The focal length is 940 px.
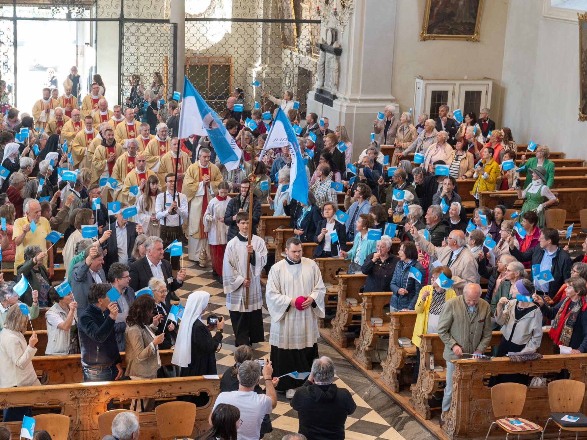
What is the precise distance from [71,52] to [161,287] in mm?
19538

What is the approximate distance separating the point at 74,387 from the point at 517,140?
13.5m

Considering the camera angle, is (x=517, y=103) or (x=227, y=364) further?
(x=517, y=103)

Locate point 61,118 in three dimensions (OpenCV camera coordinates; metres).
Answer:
(-3.78, -1.65, 15.23)

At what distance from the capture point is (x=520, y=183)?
14592mm

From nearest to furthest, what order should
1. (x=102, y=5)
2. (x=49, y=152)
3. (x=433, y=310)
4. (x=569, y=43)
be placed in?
(x=433, y=310)
(x=49, y=152)
(x=569, y=43)
(x=102, y=5)

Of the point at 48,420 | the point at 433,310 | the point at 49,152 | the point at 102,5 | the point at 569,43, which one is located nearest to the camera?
the point at 48,420

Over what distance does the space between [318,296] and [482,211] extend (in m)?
2.96

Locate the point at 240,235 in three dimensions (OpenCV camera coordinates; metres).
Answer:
(-0.57, 0.16, 10.02)

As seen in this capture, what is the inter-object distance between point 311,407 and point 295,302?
2.50 metres

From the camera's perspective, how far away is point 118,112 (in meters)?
15.2

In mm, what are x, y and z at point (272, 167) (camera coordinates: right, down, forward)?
(-329, -826, 14660)

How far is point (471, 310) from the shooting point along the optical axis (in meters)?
8.56

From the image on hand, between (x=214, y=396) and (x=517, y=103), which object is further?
(x=517, y=103)

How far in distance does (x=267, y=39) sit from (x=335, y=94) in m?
6.52

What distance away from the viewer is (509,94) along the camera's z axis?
19394 millimetres

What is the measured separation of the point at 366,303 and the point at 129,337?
3.15 metres

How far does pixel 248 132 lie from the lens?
14989mm

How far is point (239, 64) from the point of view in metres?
25.3

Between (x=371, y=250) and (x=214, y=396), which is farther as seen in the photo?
(x=371, y=250)

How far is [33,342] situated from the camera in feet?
24.3

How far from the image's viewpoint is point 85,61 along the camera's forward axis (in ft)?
83.9

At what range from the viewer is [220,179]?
1291 cm
